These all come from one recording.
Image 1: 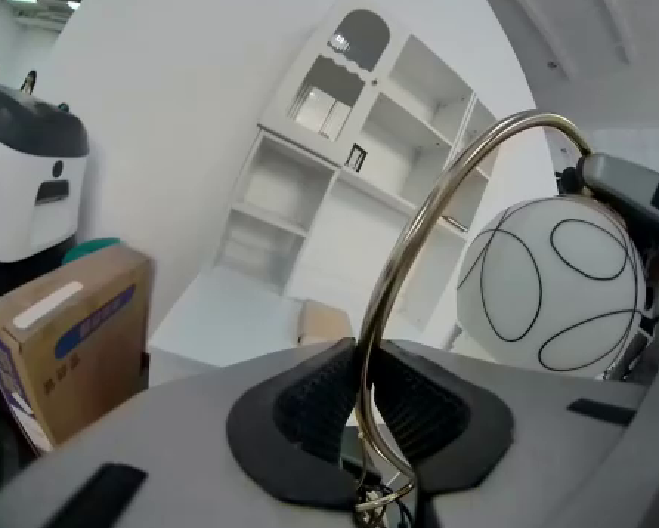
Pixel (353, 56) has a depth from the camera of 56cm.
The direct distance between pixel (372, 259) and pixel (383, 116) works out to 70cm.
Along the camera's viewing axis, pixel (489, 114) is 76cm out.
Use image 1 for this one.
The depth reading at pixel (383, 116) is 80cm.
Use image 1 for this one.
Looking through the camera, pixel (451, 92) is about 78cm away.
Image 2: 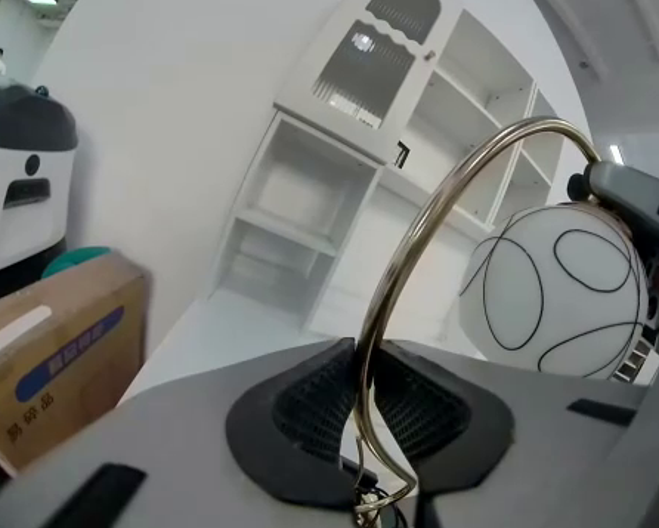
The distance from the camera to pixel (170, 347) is 39cm.
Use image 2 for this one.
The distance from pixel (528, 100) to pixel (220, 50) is 113cm.
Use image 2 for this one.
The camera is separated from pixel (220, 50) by 53cm.
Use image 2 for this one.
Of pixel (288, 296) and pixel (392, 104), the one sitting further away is pixel (288, 296).
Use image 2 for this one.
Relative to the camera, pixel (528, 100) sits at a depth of 48cm.
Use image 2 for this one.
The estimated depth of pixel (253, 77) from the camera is 58cm.
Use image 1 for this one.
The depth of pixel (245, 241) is 95cm.
